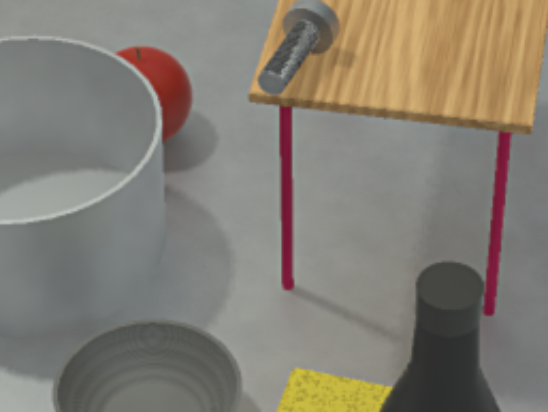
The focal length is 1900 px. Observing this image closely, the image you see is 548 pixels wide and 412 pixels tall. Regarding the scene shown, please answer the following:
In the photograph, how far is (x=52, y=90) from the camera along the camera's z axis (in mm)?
1213

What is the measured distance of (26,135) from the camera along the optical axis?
1238 mm

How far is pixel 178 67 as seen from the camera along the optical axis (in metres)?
1.233

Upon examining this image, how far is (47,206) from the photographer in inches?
47.62
